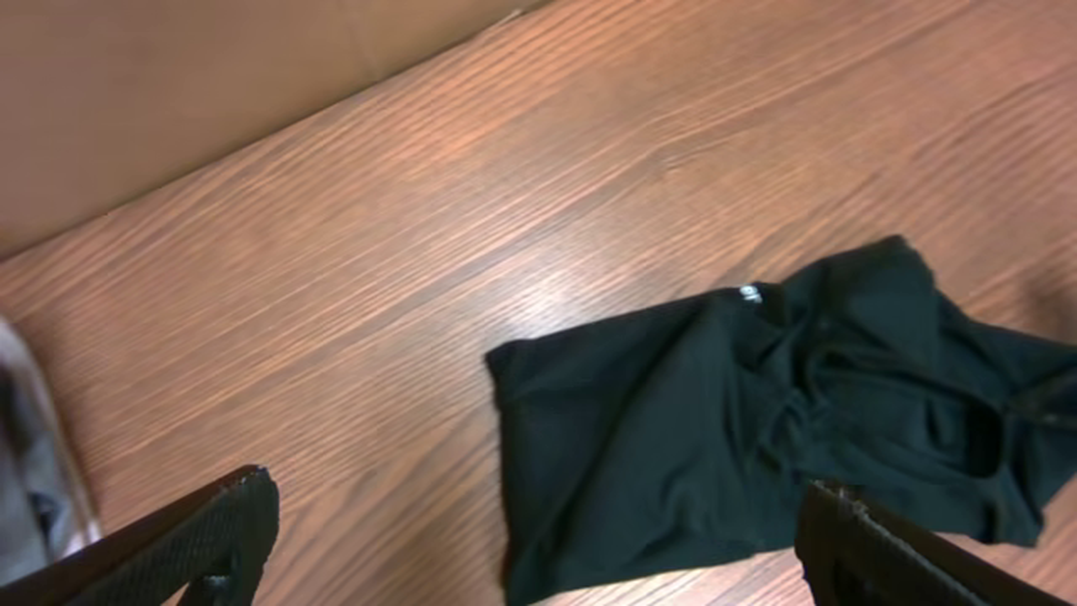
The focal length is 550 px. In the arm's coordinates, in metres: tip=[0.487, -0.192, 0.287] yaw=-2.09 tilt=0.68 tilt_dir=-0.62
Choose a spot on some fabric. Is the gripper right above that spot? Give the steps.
Fabric: pixel (716, 398)
Spot straight below the gripper: (505, 443)
Gap right in the image ≈ 0.137 m
Gap up in the image ≈ 0.030 m
Image right, in the arm's axes = (cos(yaw), sin(yaw)) = (cos(-2.09), sin(-2.09)) = (-0.496, -0.868)
Image up, in the arm's axes = (-sin(yaw), cos(yaw)) = (0.868, -0.496)
Move = gap right * image right + gap up * image up = 0.137 * (-0.496, -0.868) + 0.030 * (0.868, -0.496) = (-0.042, -0.134) m
Goal = tip + move = (0.487, -0.192) + (-0.042, -0.134) = (0.445, -0.326) m
Length of the move = sqrt((-0.042)^2 + (-0.134)^2) = 0.140 m
Lined up (within 0.02 m)? 0.140 >= 0.02, so no
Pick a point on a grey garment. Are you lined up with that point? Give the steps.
Grey garment: pixel (46, 512)
Spot straight below the gripper: (505, 443)
Gap right in the image ≈ -0.265 m
Gap up in the image ≈ -0.040 m
Image right, in the arm's axes = (cos(yaw), sin(yaw)) = (cos(-2.09), sin(-2.09)) = (-0.496, -0.868)
Image up, in the arm's axes = (-sin(yaw), cos(yaw)) = (0.868, -0.496)
Move = gap right * image right + gap up * image up = -0.265 * (-0.496, -0.868) + (-0.040) * (0.868, -0.496) = (0.097, 0.250) m
Goal = tip + move = (0.487, -0.192) + (0.097, 0.250) = (0.584, 0.058) m
Length of the move = sqrt(0.097^2 + 0.250^2) = 0.268 m
Lined up (within 0.02 m)? 0.268 >= 0.02, so no
